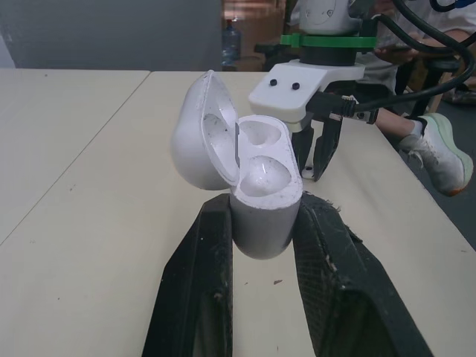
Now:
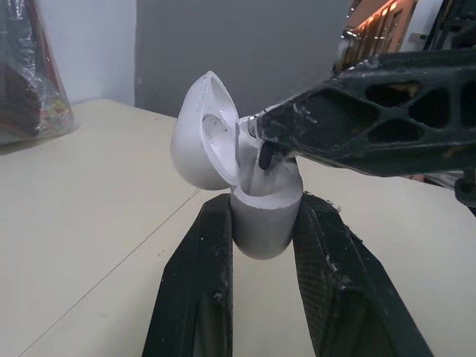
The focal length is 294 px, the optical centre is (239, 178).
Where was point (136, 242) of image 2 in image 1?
[52, 195]
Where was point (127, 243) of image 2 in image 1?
[43, 198]
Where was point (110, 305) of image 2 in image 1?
[40, 249]
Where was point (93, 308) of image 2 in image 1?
[23, 256]
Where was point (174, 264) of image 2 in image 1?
on the gripper
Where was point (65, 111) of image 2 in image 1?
out of view
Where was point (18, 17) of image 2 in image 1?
out of view
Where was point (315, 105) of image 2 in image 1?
on the gripper
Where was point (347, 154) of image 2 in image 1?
moved
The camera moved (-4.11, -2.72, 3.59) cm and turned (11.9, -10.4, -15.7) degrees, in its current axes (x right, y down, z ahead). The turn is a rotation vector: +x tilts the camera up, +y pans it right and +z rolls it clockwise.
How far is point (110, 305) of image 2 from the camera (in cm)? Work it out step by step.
In image 1: (40, 249)
Lens distortion: small
Corrected for the turn = (40, 249) rotated by (-11.9, 10.4, 15.7) degrees = (83, 258)
Parallax in y = 258 - 305 = -47 px
Pixels from centre = 258 - 178 = 80 px
Depth = (focal length · move down - pixels from centre · move ahead) / parallax = (294 · (-2.72) - 80 · 3.59) / (-47) = (-799.68 - 287.2) / (-47) = -1086.88 / (-47) = 23.1 cm
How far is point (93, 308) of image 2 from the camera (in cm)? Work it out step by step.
In image 1: (23, 256)
Lens distortion: small
Corrected for the turn = (23, 256) rotated by (-11.9, 10.4, 15.7) degrees = (67, 259)
Parallax in y = 259 - 308 = -49 px
Pixels from centre = 259 - 178 = 81 px
Depth = (focal length · move down - pixels from centre · move ahead) / parallax = (294 · (-2.72) - 81 · 3.59) / (-49) = (-799.68 - 290.79) / (-49) = -1090.47 / (-49) = 22.3 cm
